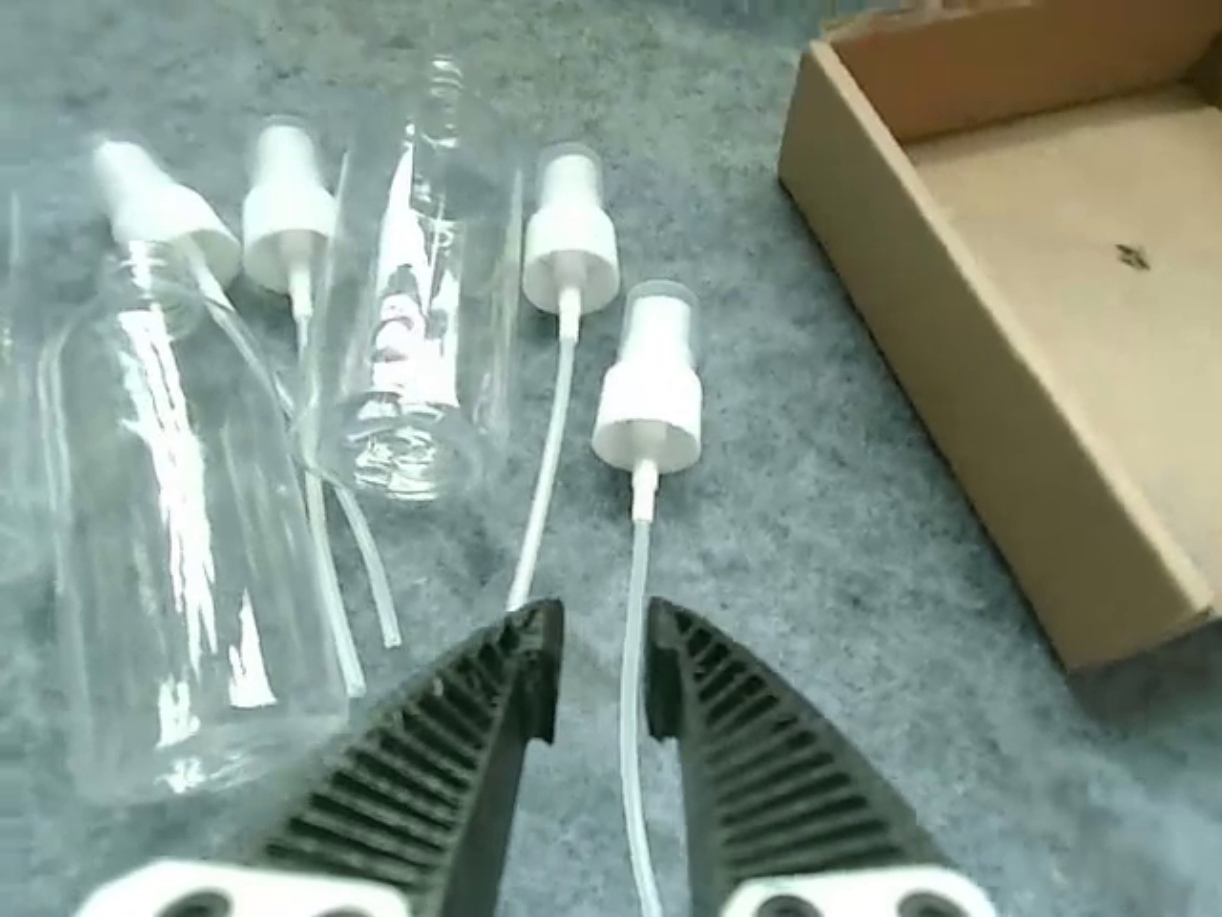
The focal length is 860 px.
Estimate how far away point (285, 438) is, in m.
0.19
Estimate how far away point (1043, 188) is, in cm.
23.7
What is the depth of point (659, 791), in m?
0.16
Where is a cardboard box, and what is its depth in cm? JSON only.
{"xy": [1003, 172], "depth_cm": 23.8}
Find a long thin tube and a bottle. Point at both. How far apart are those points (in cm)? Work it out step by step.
Long thin tube: at (642, 533), depth ≈ 17.6 cm
Bottle: at (201, 669), depth ≈ 16.6 cm
Gap in the image plane ≈ 8.8 cm
Depth gap = 17.6 − 16.6 = 1.0 cm
Straight-line distance = √(gap in the image plane² + depth gap²) = √(8.8² + 1.0²) = 8.9 cm
